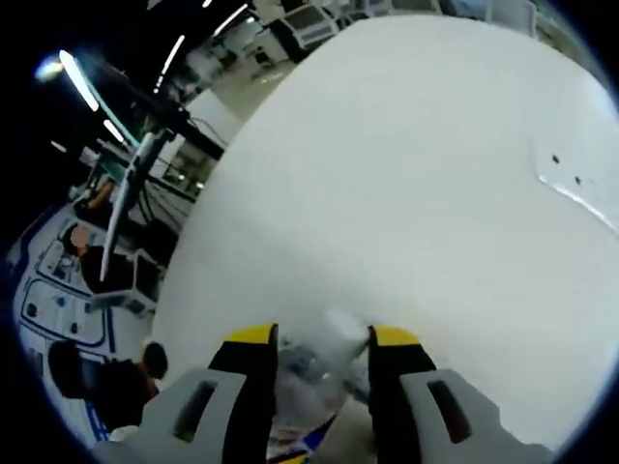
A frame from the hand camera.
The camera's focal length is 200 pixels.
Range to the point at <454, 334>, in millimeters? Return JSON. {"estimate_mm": 102}
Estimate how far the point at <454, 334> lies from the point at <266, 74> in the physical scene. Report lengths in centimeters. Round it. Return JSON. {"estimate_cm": 399}
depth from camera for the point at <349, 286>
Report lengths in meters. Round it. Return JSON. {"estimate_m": 0.15}
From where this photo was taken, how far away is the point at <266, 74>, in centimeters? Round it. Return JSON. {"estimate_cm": 268}
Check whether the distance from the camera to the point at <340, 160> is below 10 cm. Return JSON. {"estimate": false}
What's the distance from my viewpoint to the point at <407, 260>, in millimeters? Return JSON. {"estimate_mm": 136}
